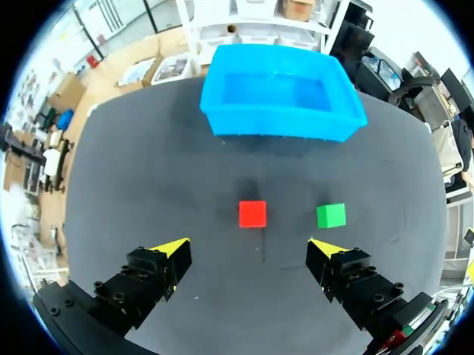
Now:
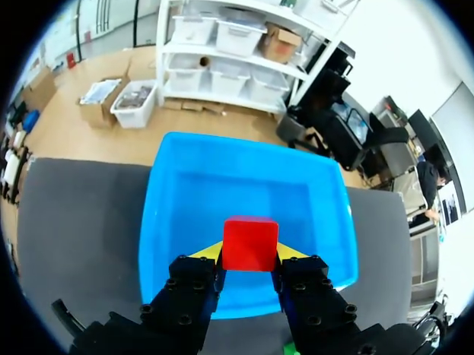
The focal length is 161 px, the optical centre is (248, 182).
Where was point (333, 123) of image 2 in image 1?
[361, 69]
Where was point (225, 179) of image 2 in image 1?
[260, 77]
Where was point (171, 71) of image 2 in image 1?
[203, 41]
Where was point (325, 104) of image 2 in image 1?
[354, 56]
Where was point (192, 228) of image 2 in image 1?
[239, 100]
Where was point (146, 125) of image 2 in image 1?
hidden
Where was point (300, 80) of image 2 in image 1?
[326, 36]
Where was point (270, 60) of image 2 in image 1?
[291, 19]
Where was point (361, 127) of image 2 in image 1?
[394, 79]
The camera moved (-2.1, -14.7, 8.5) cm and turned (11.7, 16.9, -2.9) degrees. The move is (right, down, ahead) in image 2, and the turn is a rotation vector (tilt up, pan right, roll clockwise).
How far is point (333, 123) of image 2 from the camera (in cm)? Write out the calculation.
Match in image 1: (361, 69)
Lens distortion: too large to triangulate
Depth ≈ 85.0 cm
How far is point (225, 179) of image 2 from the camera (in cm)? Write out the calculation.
Match in image 1: (260, 77)
Lens distortion: too large to triangulate
Depth ≈ 21.7 cm
